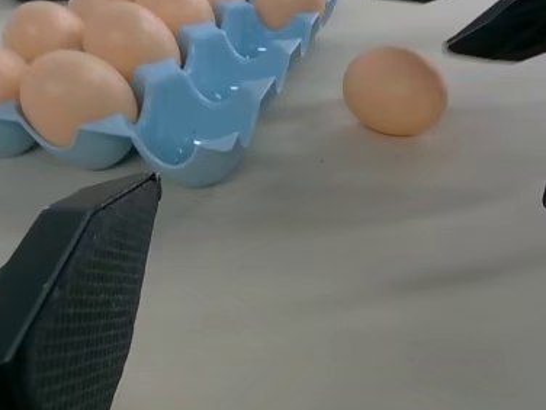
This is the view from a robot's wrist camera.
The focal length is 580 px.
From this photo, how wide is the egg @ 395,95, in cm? 4.7 centimeters or so.
